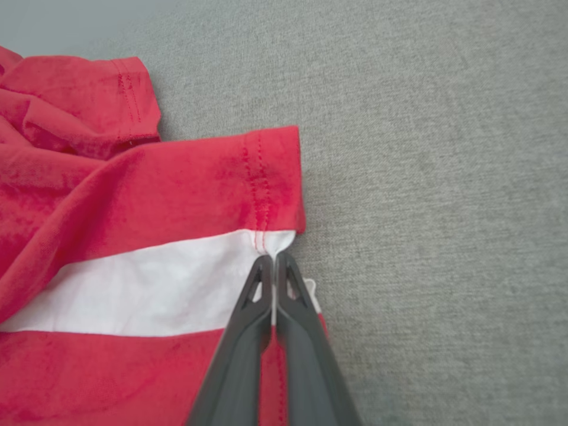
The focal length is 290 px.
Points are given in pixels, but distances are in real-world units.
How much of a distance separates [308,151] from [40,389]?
15.4 cm

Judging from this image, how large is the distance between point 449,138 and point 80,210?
0.501ft

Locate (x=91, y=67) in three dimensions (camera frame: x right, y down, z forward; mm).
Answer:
(-114, -87, 165)

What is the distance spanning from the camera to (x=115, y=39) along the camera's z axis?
0.259m

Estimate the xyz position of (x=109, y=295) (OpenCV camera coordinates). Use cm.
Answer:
(-7.4, 3.5, 11.9)

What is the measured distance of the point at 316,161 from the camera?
132 mm

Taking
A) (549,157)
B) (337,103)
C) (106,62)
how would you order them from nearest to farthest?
1. (549,157)
2. (337,103)
3. (106,62)

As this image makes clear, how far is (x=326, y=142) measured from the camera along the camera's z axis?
0.134 m

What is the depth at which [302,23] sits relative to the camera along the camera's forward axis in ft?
0.583

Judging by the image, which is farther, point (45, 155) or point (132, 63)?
point (132, 63)

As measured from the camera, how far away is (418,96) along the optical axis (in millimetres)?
132

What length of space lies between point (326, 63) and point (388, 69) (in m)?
0.032

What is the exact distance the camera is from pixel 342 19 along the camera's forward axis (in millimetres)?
169

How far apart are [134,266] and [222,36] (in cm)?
16.6

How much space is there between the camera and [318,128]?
0.139m

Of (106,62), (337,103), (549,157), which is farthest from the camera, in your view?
(106,62)

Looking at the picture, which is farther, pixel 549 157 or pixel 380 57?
pixel 380 57

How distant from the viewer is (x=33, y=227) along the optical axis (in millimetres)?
129

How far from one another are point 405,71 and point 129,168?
13.0 centimetres

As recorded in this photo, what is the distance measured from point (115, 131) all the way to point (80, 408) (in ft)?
0.406

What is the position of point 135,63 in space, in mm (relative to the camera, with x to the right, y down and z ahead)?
(-94, -95, 179)

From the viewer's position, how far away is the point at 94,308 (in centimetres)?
12.0

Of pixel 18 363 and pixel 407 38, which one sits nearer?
pixel 18 363
